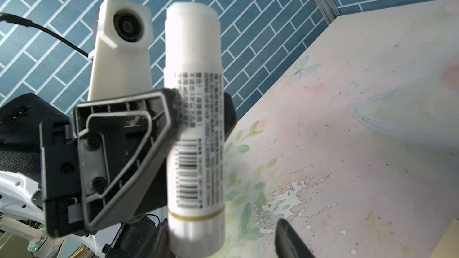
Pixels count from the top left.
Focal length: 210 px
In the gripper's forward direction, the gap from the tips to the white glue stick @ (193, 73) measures 11 mm.
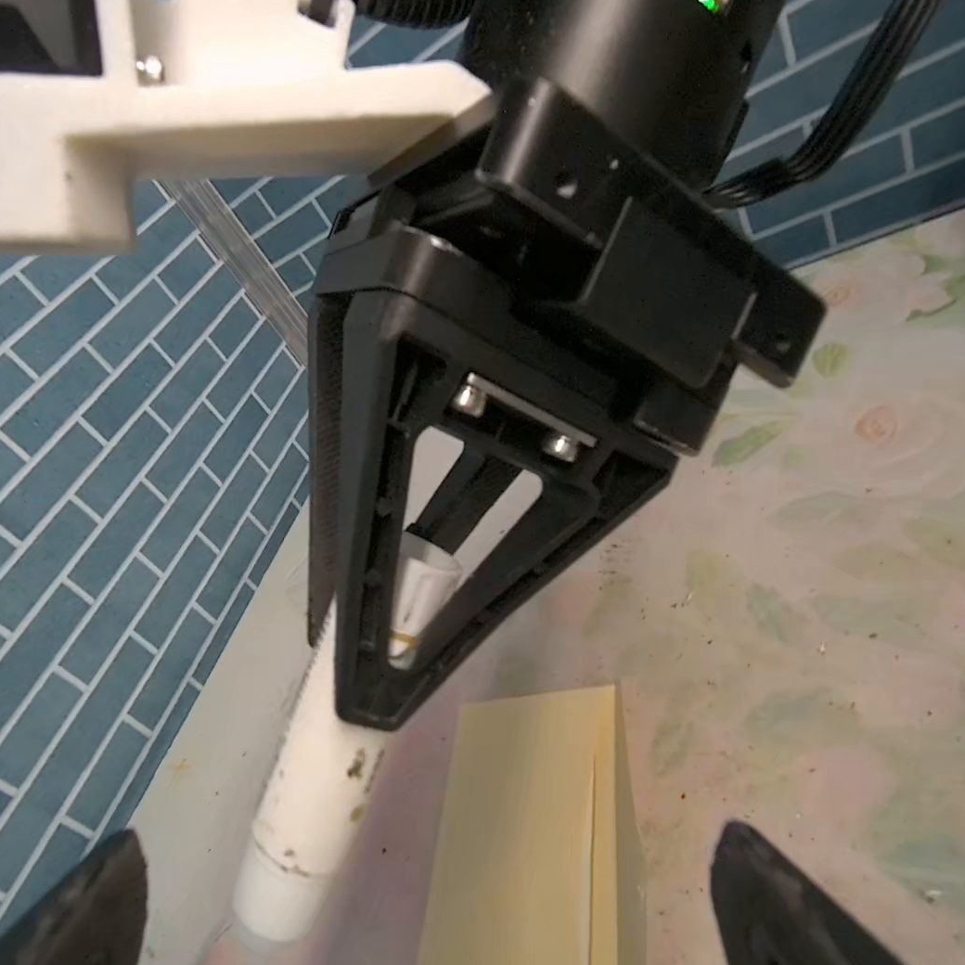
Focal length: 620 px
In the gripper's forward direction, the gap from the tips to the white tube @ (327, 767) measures 35 mm.
